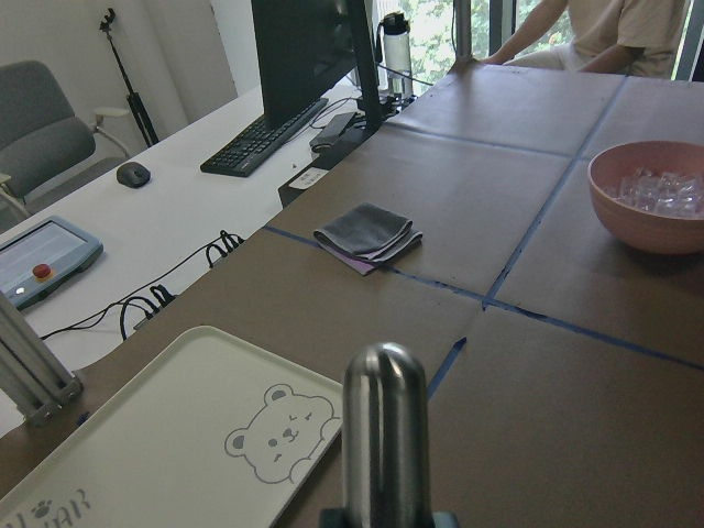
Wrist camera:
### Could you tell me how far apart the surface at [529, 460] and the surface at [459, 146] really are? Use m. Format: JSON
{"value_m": 0.65}

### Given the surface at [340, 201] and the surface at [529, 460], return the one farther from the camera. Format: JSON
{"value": "surface at [340, 201]"}

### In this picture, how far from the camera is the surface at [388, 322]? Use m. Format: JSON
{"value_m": 0.66}

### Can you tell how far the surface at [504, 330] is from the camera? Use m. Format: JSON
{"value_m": 0.62}

